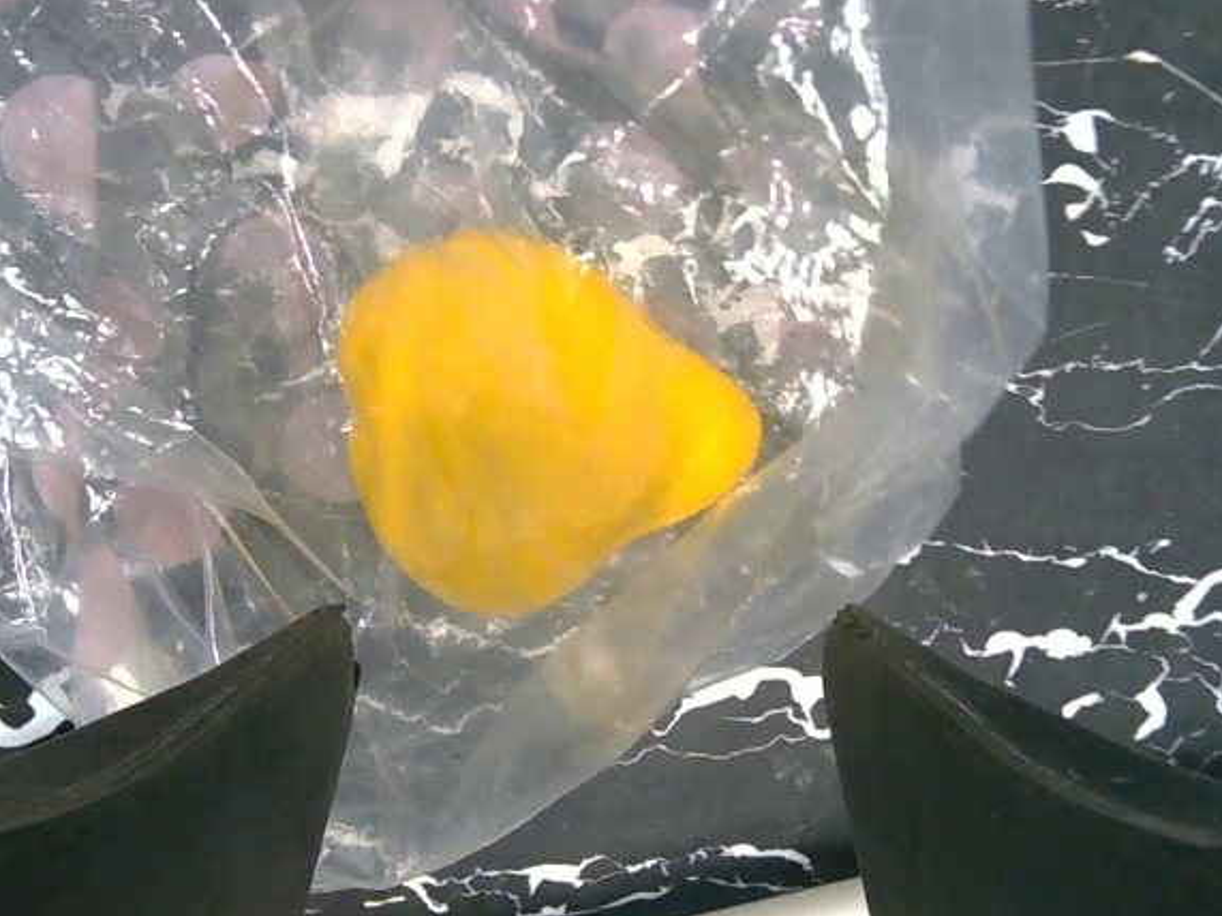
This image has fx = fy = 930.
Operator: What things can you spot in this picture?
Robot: There is a rounded yellow object with a tapered end, clear crinkly plastic with pinkish shapes showing through it, a dark white-veined surface and two dark gripper fingers.
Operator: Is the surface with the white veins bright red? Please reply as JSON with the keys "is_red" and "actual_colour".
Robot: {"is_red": false, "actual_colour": "black or dark grey"}
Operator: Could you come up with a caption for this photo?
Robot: A robot's gripper hovers near something bright and rounded amid shiny, crinkled plastic.
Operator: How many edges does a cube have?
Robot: Twelve edges
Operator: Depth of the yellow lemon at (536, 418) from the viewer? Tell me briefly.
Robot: 19.5 centimeters, roughly.
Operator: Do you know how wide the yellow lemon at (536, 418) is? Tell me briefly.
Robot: 7.5 centimeters wide.
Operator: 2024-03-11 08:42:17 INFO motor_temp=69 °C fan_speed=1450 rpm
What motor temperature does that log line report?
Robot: The log line reports a motor temperature of 69 °C.
